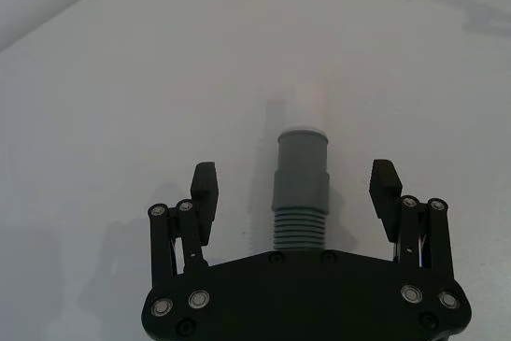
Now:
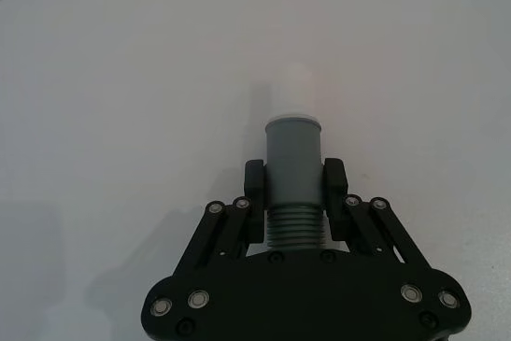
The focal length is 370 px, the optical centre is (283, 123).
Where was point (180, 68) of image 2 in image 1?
[197, 87]
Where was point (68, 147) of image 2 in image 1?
[96, 159]
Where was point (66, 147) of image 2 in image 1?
[95, 159]
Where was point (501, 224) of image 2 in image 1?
[490, 225]
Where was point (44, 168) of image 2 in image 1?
[75, 178]
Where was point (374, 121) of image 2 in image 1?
[372, 133]
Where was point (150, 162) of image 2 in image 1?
[170, 171]
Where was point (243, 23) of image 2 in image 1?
[253, 46]
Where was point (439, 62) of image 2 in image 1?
[431, 78]
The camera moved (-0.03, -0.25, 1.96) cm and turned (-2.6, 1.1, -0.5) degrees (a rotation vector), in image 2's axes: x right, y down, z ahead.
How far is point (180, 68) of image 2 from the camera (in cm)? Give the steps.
Match in image 1: (197, 87)
Lens distortion: small
With the camera's turn undone = (197, 87) rotated by (2.6, -1.1, 0.5) degrees = (189, 69)
Shift in x = 189 − 180 = 9 px, too small to triangulate
Estimated depth ≈ 20.1 cm
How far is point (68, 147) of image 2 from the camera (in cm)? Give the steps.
Match in image 1: (96, 159)
Lens distortion: small
With the camera's turn undone = (96, 159) rotated by (2.6, -1.1, 0.5) degrees = (87, 141)
Shift in x = 87 − 68 = 19 px
Pixels from centre = 87 − 283 = -196 px
Depth = (focal length × move right − pixels from centre × move ahead) / shift = (370 × (-0.03) − (-196) × 1.96) / 19 = (-11.1 − (-384.16)) / 19 = 373.06 / 19 = 19.6 cm
